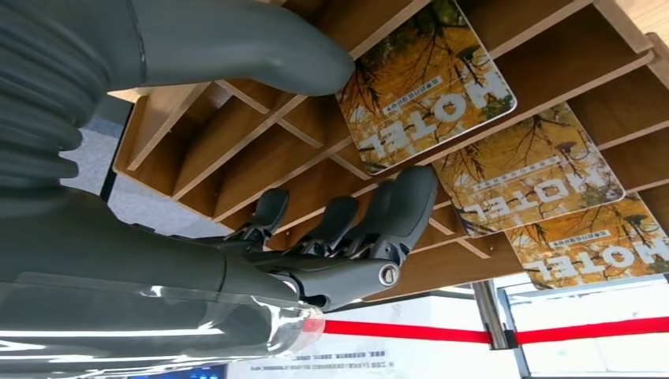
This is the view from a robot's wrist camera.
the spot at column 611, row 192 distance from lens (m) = 0.09
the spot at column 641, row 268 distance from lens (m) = 0.11
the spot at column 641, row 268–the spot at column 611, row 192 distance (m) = 0.04
